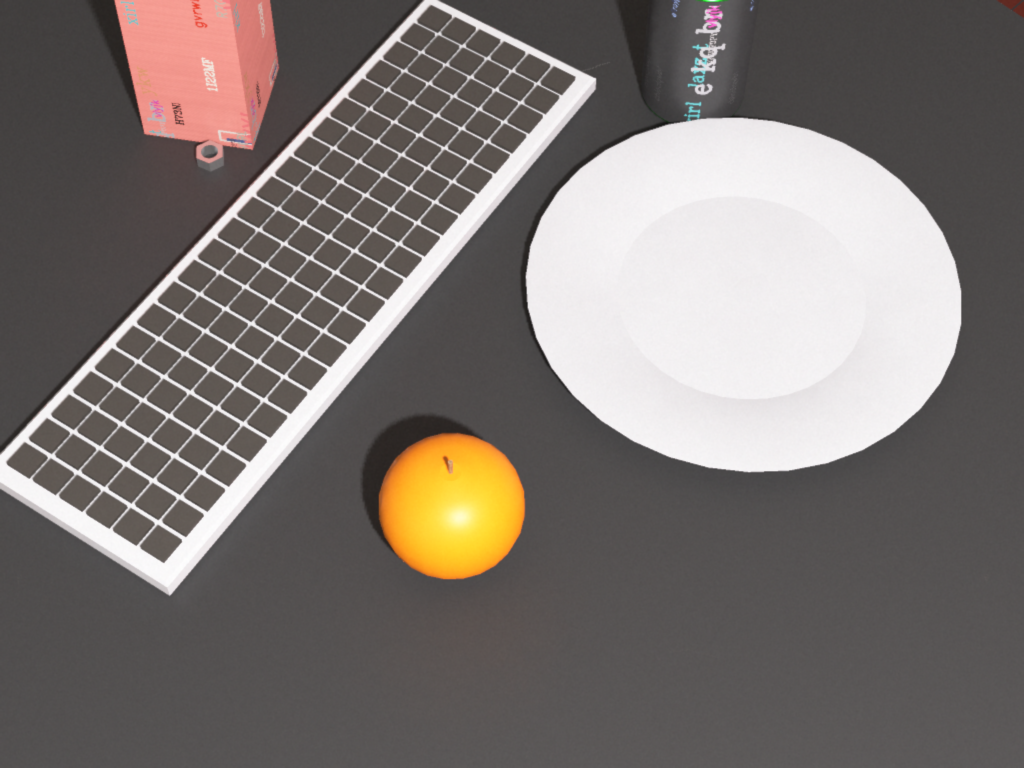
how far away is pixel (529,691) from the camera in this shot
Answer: 41.5 inches
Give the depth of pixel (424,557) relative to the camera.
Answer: 41.2 inches
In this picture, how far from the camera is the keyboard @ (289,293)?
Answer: 46.1 inches
